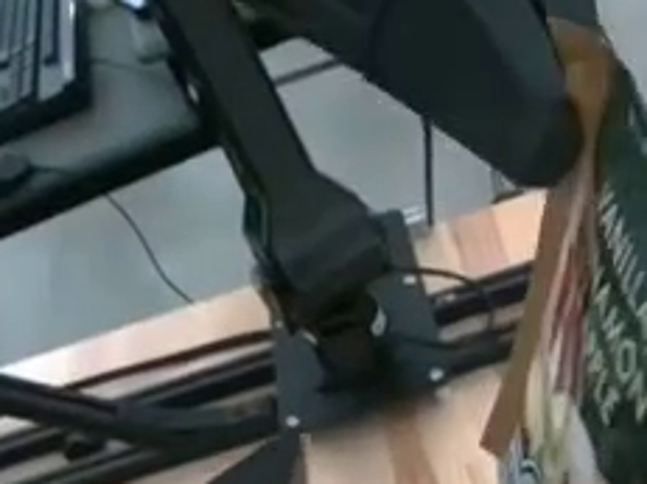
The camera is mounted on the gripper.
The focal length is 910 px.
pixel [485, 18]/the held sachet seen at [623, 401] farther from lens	pixel [485, 18]
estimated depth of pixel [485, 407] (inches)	24.1
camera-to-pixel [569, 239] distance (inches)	4.4
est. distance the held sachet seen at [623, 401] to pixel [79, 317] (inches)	91.8
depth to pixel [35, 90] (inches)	41.0
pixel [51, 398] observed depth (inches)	24.7
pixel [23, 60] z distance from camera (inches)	44.0
